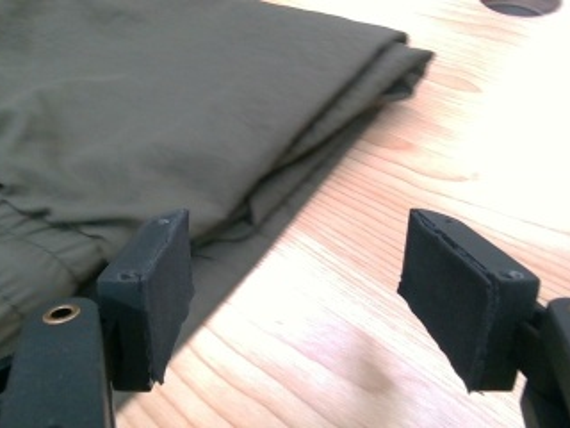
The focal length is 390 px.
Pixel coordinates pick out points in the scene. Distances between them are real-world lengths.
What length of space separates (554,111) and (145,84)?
0.202 m

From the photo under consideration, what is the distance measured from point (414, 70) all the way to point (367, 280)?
0.113 m

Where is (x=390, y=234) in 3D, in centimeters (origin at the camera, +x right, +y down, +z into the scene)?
(4.3, 0.8, 16.0)

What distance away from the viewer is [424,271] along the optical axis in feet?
0.300

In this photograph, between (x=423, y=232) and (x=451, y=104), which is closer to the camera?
(x=423, y=232)

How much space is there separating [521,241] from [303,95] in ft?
0.351

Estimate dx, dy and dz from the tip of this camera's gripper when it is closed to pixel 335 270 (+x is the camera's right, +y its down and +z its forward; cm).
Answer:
(1.6, 1.5, 4.0)

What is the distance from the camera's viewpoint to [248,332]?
0.140m

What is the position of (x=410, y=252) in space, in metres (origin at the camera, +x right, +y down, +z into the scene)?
(0.031, 0.010, 0.098)

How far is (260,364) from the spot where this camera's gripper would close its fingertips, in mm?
52

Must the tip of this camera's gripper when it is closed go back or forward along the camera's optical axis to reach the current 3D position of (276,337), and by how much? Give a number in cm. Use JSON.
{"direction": "forward", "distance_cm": 2.6}

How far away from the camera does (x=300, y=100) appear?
17.1 centimetres

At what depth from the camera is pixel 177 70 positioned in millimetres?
195

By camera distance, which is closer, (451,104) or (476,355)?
(476,355)

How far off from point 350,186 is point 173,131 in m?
0.081

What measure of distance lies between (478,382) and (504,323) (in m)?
0.013

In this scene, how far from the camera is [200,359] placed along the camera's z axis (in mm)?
136

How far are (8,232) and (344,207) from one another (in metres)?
0.133

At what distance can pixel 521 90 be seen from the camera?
0.672 ft

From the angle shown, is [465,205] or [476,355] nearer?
[476,355]

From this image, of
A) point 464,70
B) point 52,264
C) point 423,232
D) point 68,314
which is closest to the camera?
point 68,314

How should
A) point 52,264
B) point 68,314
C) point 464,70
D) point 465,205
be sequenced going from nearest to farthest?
point 68,314
point 52,264
point 465,205
point 464,70

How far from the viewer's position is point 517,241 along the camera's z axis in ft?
0.510

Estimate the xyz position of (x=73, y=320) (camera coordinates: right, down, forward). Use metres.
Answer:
(-0.035, 0.018, 0.062)

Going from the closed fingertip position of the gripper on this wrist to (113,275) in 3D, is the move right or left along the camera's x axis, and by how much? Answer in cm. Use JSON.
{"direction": "left", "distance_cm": 3.4}

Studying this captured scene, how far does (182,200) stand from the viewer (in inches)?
5.88

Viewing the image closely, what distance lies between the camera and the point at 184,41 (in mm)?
210
